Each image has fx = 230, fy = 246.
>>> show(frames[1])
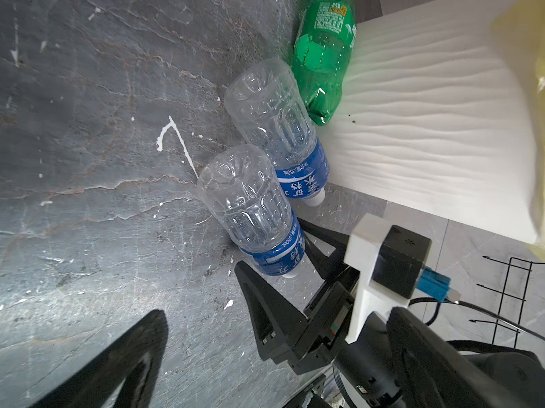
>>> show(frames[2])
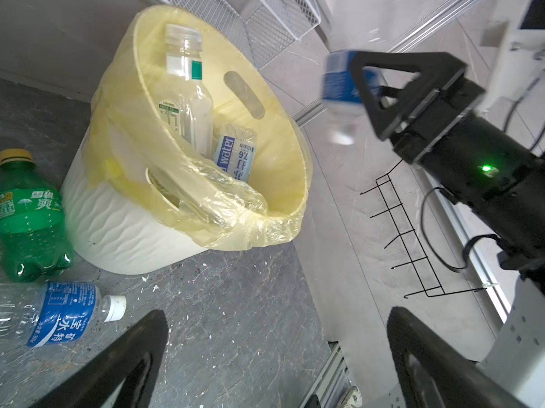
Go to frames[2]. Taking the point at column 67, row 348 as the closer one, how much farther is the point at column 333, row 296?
505 mm.
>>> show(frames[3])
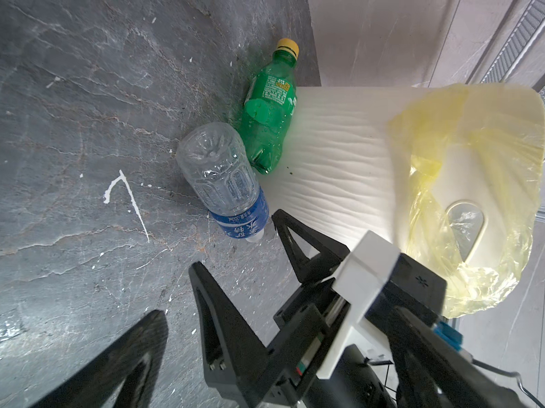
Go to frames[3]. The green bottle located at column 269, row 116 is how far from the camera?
256 mm.
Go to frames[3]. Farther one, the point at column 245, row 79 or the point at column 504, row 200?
The point at column 245, row 79.
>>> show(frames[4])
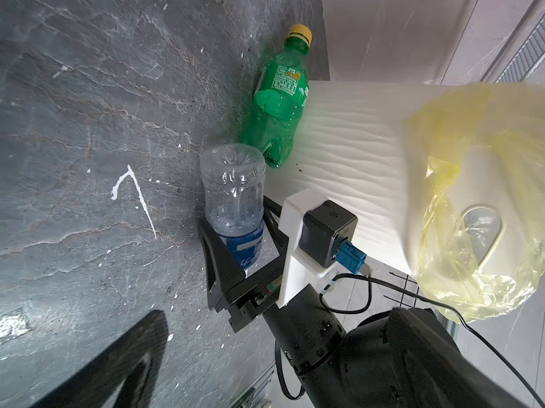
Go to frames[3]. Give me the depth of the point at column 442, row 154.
219 mm.
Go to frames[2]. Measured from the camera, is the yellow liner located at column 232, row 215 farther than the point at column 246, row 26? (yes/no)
No.
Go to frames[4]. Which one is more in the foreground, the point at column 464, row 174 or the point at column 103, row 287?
The point at column 103, row 287.
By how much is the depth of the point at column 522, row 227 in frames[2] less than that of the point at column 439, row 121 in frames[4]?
62 mm.
